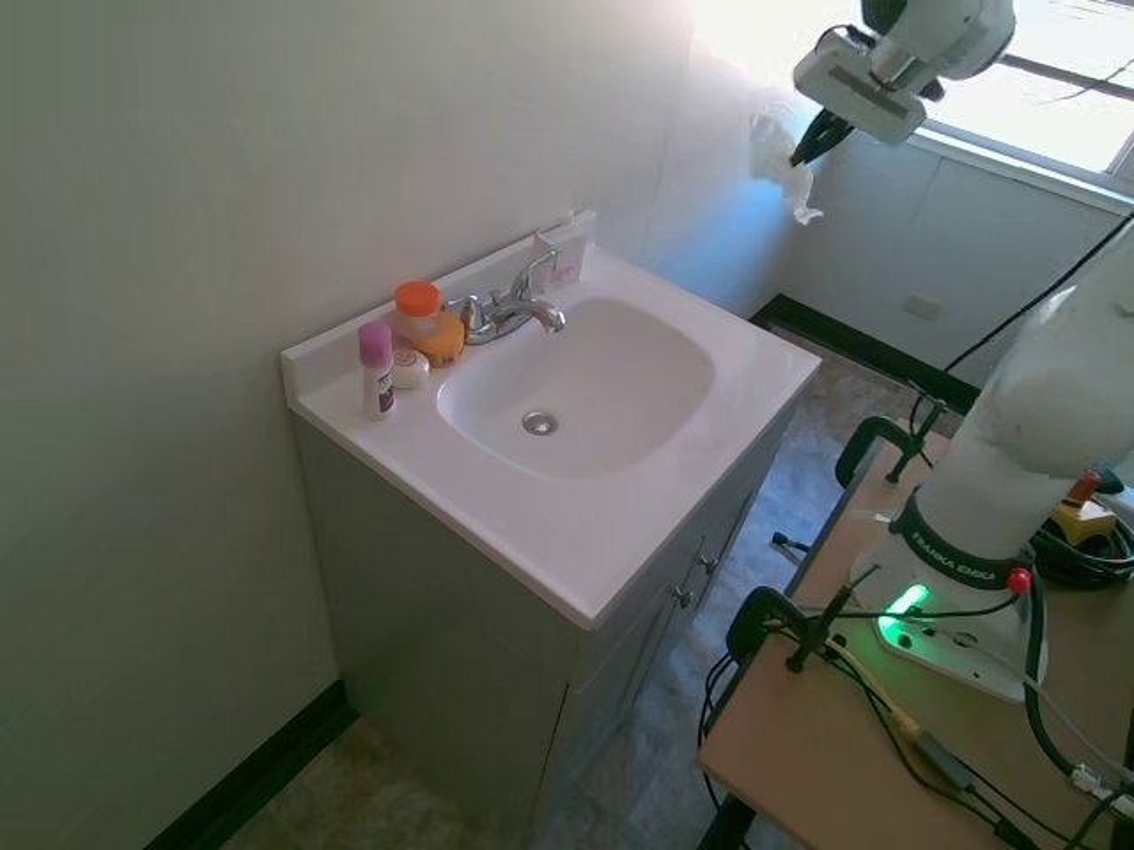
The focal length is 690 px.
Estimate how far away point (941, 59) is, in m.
0.786
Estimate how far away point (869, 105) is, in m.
0.950
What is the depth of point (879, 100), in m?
0.946
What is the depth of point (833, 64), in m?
0.904
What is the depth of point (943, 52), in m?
0.778
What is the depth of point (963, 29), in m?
0.755
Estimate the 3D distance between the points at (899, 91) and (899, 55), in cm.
6.7
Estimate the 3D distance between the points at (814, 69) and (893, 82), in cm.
10.2
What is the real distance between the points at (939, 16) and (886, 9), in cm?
5.6
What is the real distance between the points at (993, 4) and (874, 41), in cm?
15.9
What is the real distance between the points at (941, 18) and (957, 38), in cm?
3.0
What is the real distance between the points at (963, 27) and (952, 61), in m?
0.036
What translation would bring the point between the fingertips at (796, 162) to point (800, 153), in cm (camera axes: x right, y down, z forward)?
-0.2, -0.5, -2.3
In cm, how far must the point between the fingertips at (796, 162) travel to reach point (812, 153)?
3.1
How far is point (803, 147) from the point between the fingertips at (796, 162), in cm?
3.2
